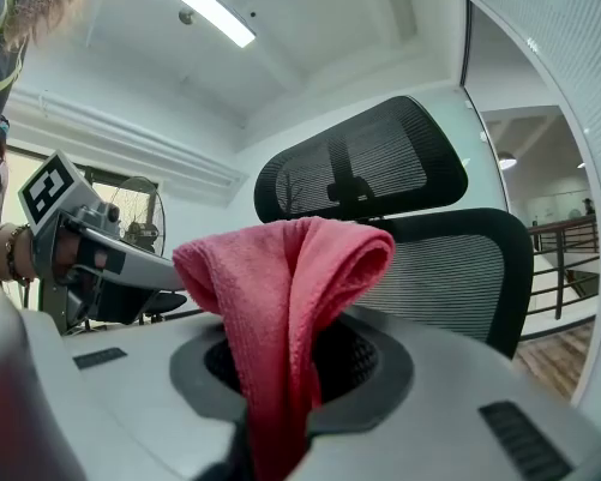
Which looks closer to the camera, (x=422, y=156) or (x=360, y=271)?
(x=360, y=271)

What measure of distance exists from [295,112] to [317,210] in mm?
2391

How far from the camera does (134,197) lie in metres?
1.771

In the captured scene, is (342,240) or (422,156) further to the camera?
(422,156)

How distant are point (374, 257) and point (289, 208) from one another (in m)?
0.296

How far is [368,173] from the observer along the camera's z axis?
0.262 metres

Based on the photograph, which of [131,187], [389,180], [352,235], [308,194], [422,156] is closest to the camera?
[352,235]

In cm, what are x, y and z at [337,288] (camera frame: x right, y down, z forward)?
(1.5, 1.9, 7.1)

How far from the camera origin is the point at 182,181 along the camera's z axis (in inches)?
85.46

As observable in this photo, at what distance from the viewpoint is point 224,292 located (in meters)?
0.068

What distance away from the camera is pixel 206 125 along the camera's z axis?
216.6 centimetres

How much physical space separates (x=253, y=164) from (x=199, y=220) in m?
1.126

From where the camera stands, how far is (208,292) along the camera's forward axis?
0.247 feet

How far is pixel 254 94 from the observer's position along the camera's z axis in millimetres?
2196

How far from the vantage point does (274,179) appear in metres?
0.343

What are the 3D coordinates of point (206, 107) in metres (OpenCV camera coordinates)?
(-1.445, -1.982, 2.106)

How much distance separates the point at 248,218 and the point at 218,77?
2.097 metres
